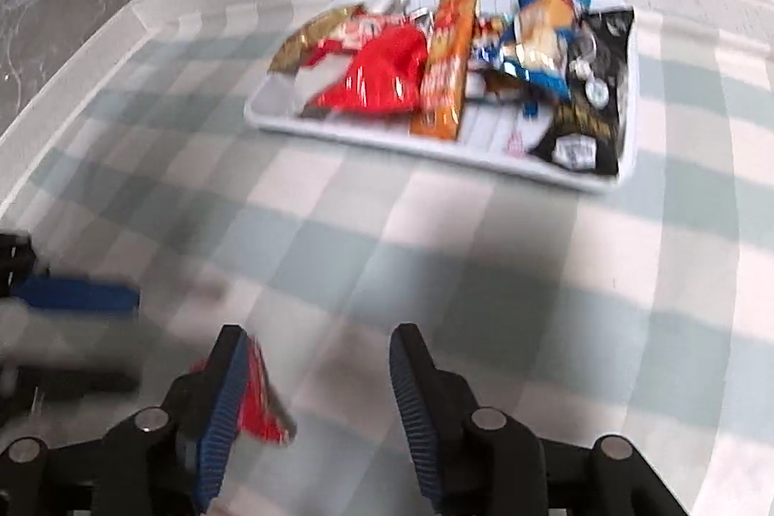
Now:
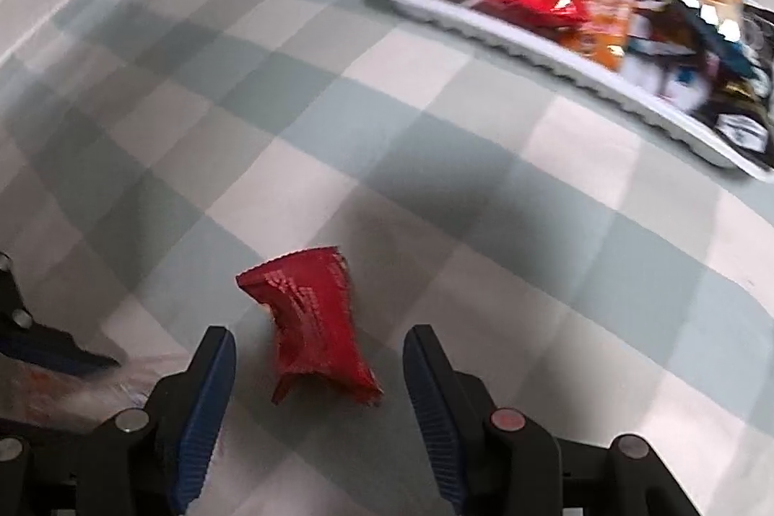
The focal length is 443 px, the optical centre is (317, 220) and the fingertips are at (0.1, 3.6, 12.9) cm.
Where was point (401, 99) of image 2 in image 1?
[290, 211]
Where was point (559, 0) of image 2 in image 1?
[394, 94]
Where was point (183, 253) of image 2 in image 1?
[154, 361]
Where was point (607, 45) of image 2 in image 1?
[443, 117]
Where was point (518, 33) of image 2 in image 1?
[370, 131]
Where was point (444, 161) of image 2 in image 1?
[324, 254]
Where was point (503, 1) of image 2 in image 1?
[350, 109]
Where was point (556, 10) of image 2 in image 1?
[392, 104]
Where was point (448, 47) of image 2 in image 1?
[326, 153]
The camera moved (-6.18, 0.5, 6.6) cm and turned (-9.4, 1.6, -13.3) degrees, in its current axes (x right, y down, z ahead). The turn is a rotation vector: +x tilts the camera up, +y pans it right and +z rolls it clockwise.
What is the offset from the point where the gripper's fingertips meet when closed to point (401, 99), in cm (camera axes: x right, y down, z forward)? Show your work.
In image 1: (290, 211)
Lens distortion: small
Corrected for the turn = (290, 211) rotated by (9.4, -1.6, 13.3) degrees = (288, 130)
Disparity in x = 288 − 401 = -113 px
Pixels from centre = 288 − 317 = -29 px
Depth = (focal length × move right − pixels from centre × move ahead) / disparity = (443 × (-6.18) − (-29) × 6.6) / (-113) = (-2737.74 − (-191.4)) / (-113) = -2546.34 / (-113) = 22.5 cm
Right of the camera ≈ 4.4 cm
Down from the camera ≈ -6.4 cm
Offset = (right, down, depth) − fingertips = (4.4, -6.4, 22.5) − (0.1, 3.6, 12.9) = (4.3, -10.0, 9.6) cm
Between the fingers? no
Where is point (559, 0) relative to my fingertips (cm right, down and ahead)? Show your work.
In image 1: (394, 94)
Lens distortion: too large to triangulate
Depth ≈ 17.7 cm
Right of the camera ≈ 12.1 cm
Down from the camera ≈ -11.0 cm
Offset = (right, down, depth) − fingertips = (12.1, -11.0, 17.7) − (0.1, 3.6, 12.9) = (12.0, -14.6, 4.8) cm
Between the fingers? no
